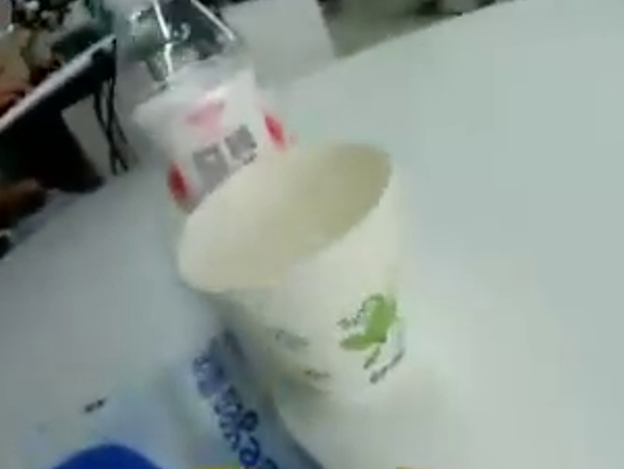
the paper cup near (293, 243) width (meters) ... 0.062
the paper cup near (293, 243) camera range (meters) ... 0.120
